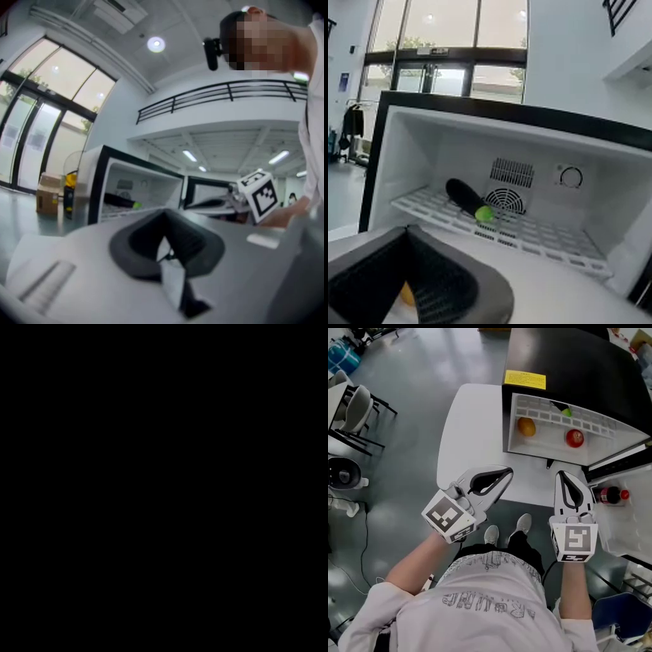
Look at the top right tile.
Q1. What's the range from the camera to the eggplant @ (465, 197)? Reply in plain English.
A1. The camera is 0.4 m from the eggplant @ (465, 197).

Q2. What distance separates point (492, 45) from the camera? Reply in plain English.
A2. It's 3.1 m away.

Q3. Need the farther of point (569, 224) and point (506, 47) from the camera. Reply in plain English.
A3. Probably point (506, 47).

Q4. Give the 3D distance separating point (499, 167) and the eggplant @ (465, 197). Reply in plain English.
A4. Approximately 0.1 m.

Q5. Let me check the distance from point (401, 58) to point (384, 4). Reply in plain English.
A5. They're about 1.8 m apart.

